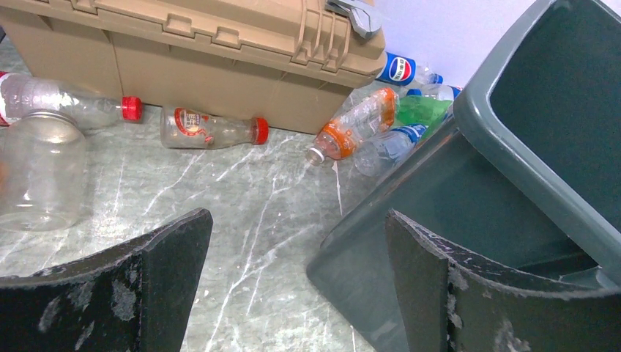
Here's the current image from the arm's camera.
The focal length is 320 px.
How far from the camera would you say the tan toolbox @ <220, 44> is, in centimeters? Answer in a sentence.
The tan toolbox @ <220, 44> sits 34.7 cm from the camera.

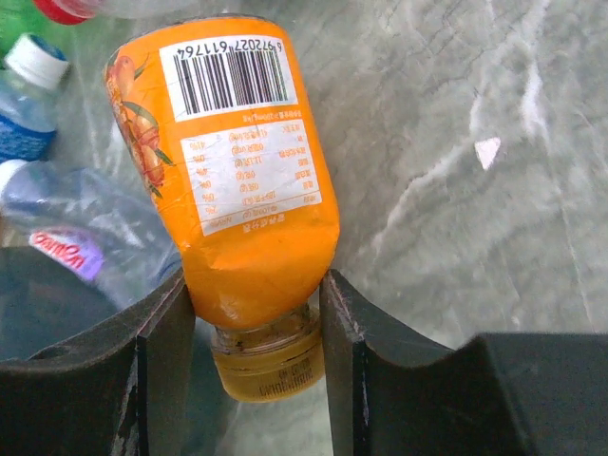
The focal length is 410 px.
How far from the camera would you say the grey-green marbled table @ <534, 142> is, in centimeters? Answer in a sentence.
The grey-green marbled table @ <534, 142> sits 12.7 cm from the camera.

